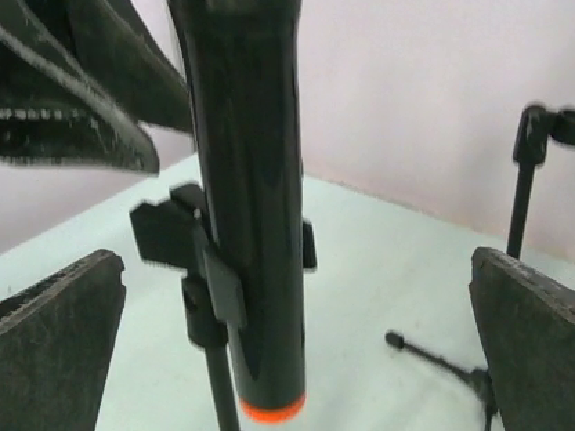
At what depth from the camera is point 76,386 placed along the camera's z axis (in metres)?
0.119

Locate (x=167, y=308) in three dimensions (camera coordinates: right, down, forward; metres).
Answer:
(-0.136, 0.105, 0.683)

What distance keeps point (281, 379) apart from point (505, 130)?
0.546 m

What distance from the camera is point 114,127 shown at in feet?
0.745

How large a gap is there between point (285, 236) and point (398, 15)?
58.1cm

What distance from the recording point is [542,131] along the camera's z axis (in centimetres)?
36.5

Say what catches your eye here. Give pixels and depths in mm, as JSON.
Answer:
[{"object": "black microphone", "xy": [246, 136], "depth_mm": 190}]

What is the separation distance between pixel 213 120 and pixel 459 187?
0.646m

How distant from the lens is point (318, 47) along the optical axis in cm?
82.8

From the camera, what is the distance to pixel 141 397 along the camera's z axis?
22.70 inches

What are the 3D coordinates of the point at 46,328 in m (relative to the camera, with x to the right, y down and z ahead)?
(-0.042, 0.020, 0.105)

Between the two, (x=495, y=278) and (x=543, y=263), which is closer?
(x=495, y=278)

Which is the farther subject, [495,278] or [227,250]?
[227,250]

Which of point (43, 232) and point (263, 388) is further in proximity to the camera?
point (43, 232)

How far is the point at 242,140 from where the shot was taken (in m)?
0.191

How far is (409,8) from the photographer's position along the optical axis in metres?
0.711

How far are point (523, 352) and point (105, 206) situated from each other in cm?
83.6

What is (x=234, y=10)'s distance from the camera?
0.162m
